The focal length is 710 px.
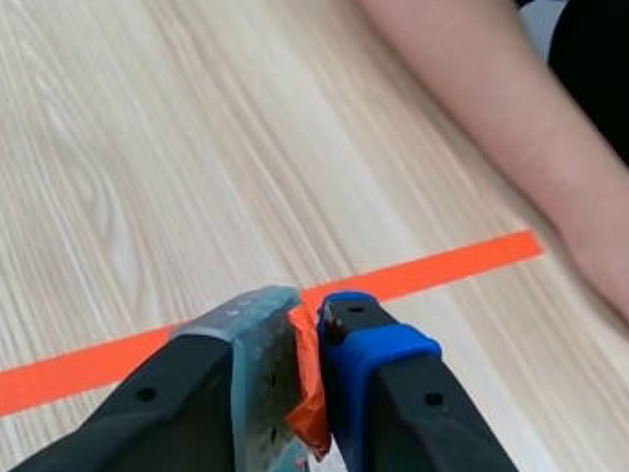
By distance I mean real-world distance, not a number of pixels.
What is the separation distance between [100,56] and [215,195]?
4.62 inches

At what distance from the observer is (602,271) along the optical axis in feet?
1.392

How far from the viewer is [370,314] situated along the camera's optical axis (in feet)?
0.382

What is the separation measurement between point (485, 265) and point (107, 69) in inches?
9.95

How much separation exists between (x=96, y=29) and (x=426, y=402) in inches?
16.44

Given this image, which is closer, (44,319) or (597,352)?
(44,319)

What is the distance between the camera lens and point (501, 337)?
15.52 inches

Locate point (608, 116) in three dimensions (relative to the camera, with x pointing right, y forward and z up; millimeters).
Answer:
(225, 532, 92)

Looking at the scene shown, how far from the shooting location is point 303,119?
458mm

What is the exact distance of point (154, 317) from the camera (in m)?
0.343

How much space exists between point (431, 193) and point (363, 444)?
358 mm

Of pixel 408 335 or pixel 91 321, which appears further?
pixel 91 321

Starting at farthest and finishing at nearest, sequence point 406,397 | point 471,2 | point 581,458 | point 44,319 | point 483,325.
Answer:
point 471,2 → point 483,325 → point 581,458 → point 44,319 → point 406,397

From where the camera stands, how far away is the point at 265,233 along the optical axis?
392mm

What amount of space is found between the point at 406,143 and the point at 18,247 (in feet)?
0.807

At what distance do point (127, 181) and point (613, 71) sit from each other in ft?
1.174

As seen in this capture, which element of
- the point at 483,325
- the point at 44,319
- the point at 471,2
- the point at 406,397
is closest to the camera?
the point at 406,397

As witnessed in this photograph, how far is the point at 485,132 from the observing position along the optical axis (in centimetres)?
47.2

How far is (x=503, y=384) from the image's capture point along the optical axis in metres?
0.374

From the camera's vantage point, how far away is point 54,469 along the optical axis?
0.237 ft

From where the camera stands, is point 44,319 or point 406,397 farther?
point 44,319

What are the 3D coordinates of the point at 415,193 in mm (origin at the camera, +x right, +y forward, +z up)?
(64, 445, 26)

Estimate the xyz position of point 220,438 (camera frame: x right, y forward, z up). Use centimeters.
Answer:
(-1.3, 9.9, -2.9)
